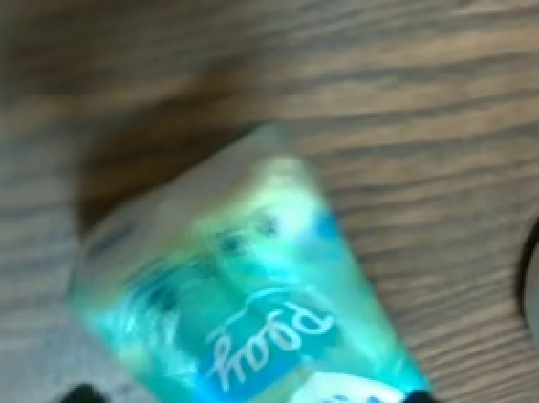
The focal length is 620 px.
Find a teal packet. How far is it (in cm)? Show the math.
Pixel: (222, 291)
Opposite edges: (152, 391), (353, 258)
Span in the image = √((353 − 152)² + (391 − 258)²) = 241 px
Physical span ≈ 4.6 cm
Distance = focal length × physical span / span in the image = 620 × 4.6 / 241 = 11.8 cm
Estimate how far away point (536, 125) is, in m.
0.151
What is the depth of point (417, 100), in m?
0.142
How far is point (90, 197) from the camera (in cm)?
13.3
